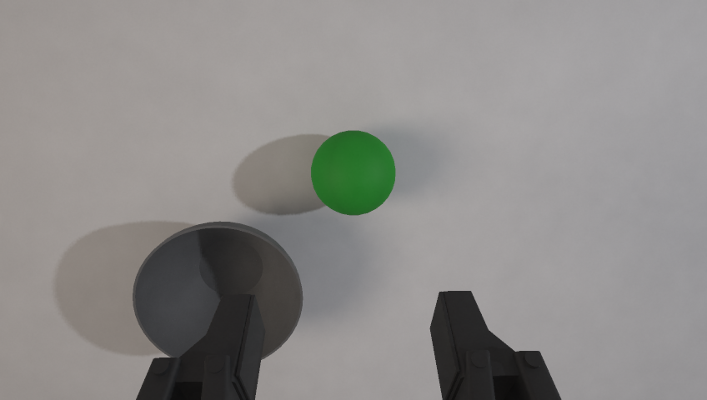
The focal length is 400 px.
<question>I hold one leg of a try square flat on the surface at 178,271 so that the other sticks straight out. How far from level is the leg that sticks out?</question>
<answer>41°</answer>
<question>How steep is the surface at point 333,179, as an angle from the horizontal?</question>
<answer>35°</answer>
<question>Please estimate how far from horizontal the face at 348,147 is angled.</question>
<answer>49°</answer>
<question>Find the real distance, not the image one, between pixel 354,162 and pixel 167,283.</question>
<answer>18.6 centimetres</answer>
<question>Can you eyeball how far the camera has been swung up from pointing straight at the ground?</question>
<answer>19°</answer>
